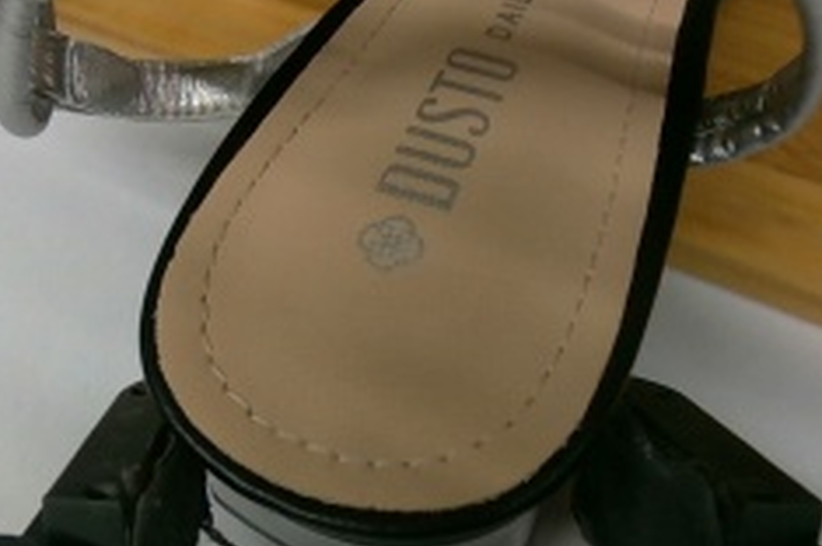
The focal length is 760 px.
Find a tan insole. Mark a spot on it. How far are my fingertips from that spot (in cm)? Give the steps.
Where the fingertips would meet: at (384, 421), depth ≈ 11.2 cm
Tan insole: at (393, 285), depth ≈ 7.7 cm
Forward = object depth - fingertip depth = 7.7 - 11.2 = -3.5 cm
Right of the fingertips ≈ -0.2 cm
Down from the fingertips ≈ -1.6 cm
Distance = √(forward² + right² + down²) = √((-3.5)² + (-0.2)² + (-1.6)²) = 3.9 cm
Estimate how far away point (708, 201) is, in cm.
13.1
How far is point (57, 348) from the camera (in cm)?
14.4
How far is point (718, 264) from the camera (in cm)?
13.1
